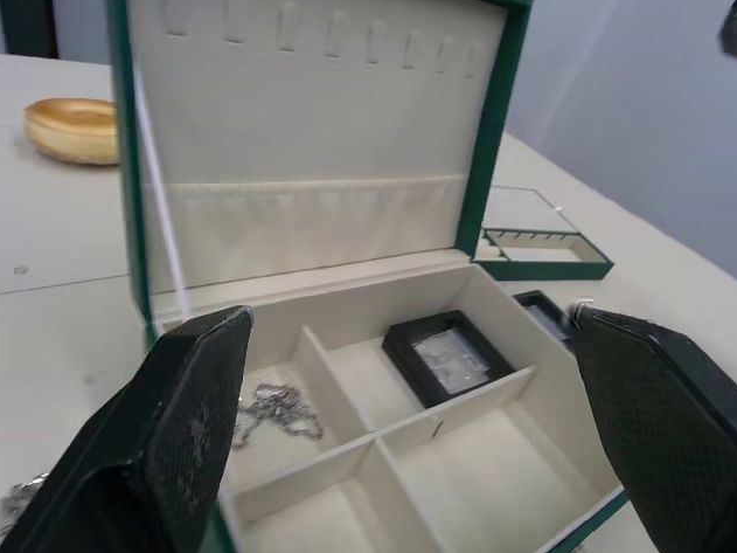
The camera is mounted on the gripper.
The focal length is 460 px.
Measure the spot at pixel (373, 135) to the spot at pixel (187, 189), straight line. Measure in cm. 11 centimeters
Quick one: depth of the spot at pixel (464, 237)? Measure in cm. 33 centimeters
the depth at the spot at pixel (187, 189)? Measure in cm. 21 centimeters
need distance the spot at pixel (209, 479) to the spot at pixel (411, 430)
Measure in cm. 18 centimeters
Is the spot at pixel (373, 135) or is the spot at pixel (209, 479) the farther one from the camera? The spot at pixel (373, 135)
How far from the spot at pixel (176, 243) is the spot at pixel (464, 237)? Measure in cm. 20 centimeters
